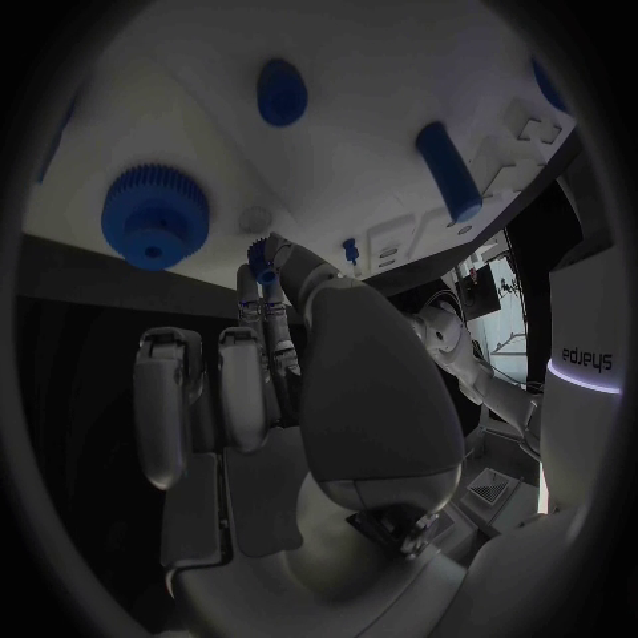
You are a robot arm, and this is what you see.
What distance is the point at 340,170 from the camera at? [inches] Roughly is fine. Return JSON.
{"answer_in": 3}
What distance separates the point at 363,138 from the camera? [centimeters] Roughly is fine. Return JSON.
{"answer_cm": 6}
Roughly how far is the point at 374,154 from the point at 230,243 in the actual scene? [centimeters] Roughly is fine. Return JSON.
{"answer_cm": 11}
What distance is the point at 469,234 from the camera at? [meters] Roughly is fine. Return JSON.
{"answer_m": 0.21}
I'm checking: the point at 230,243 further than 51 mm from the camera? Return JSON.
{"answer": true}
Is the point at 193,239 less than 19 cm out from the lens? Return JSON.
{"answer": true}
